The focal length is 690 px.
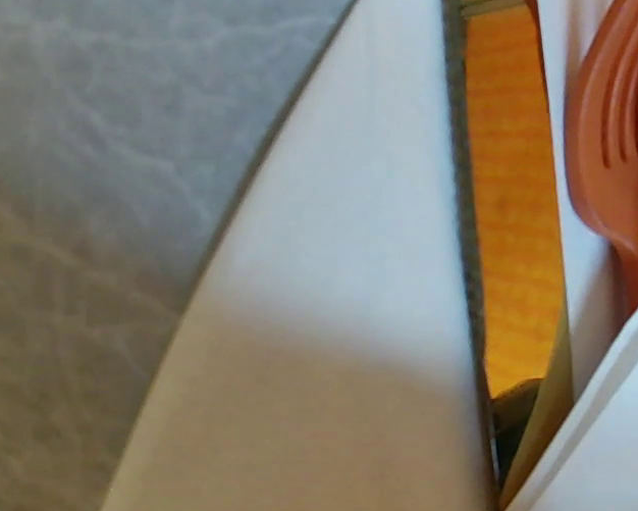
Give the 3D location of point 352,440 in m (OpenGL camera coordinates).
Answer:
(0.003, -0.020, -0.074)

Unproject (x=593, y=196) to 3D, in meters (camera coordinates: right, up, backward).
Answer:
(0.036, 0.008, -0.084)

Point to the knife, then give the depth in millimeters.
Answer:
[501, 129], 77 millimeters

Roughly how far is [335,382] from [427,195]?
2.3 centimetres

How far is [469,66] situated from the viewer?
0.07m

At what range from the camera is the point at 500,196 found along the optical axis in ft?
0.26

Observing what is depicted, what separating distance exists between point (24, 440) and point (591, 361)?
3.01 inches

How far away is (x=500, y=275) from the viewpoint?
0.262 ft

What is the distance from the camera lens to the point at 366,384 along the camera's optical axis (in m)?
0.07

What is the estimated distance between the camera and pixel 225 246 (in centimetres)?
6.3

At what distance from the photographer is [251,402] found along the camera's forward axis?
6.7 centimetres

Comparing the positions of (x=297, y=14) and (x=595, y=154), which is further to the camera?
(x=595, y=154)

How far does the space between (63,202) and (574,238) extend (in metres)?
0.07

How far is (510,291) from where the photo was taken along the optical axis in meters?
0.08

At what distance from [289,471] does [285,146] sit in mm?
33

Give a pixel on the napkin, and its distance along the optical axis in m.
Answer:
(308, 384), 0.070 m

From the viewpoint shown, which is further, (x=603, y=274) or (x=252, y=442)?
(x=603, y=274)

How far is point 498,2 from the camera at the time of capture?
0.07 metres
